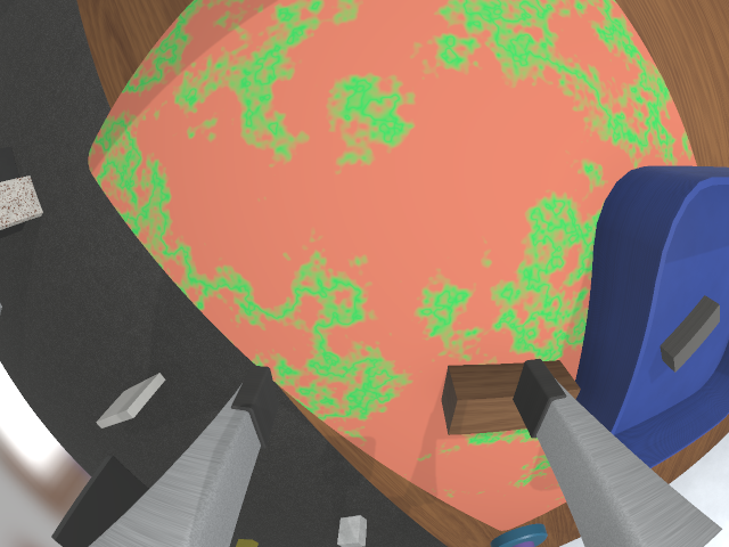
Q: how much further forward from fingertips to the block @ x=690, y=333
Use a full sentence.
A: Along the tool axis, the block @ x=690, y=333 sits beyond the tool tip by 5.4 centimeters.
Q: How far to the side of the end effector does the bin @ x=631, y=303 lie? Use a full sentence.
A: The side-to-side move that centers the gripper on the bin @ x=631, y=303 is 13.8 centimeters right.
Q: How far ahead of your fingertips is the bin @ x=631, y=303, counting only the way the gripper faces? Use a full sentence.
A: To be level with the bin @ x=631, y=303, the gripper must still advance 3.5 centimeters.
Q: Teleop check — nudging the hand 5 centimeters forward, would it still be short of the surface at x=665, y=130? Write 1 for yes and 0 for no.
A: 1
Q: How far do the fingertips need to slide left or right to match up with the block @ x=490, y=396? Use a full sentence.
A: Centering the tool tip on the block @ x=490, y=396 calls for a sideways translation of 6.3 centimeters right.
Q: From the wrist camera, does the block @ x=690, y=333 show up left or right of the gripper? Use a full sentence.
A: Relative to the gripper, the block @ x=690, y=333 is on the right.
